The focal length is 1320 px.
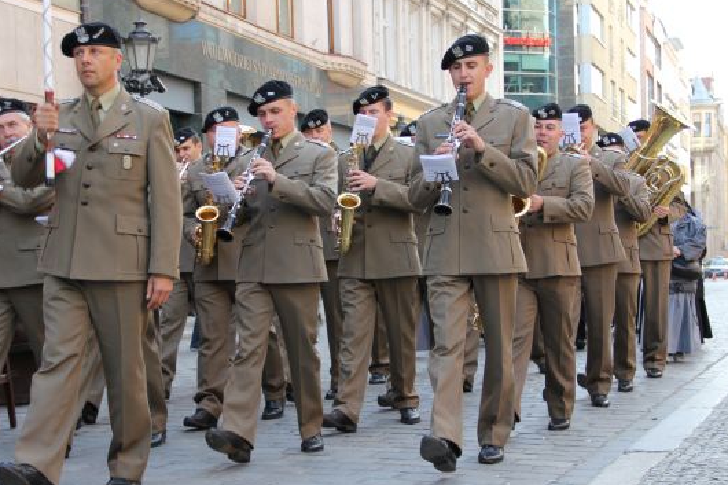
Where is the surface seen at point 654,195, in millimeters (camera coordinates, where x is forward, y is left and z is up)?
(11938, -2622, 421)

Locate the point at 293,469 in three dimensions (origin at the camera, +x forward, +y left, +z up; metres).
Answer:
(6.89, 0.37, -1.19)

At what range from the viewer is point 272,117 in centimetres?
768

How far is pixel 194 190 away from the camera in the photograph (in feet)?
30.7

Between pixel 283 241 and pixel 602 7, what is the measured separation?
69011 millimetres

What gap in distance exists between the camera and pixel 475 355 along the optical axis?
10.7 meters

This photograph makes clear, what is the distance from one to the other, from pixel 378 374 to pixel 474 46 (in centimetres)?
504

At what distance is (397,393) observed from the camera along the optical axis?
889 centimetres

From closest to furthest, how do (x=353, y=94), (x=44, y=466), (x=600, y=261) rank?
(x=44, y=466)
(x=600, y=261)
(x=353, y=94)

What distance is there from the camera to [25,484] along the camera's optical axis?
5.55 m

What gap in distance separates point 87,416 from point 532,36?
55022mm

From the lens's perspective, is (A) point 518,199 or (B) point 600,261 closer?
(A) point 518,199

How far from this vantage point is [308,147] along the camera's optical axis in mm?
7700

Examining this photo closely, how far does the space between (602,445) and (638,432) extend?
24.6 inches

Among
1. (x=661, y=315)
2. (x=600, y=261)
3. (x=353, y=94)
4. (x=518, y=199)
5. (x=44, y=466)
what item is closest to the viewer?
(x=44, y=466)

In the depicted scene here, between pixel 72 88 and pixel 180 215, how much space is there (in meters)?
13.7

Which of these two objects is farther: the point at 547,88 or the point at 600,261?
the point at 547,88

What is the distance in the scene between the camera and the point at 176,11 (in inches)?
881

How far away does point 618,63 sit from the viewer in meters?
79.0

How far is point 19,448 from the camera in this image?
18.8 feet

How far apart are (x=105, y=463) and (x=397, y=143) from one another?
128 inches

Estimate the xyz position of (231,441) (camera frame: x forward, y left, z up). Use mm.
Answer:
(6864, 692, -1039)

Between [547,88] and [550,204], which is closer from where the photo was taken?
[550,204]
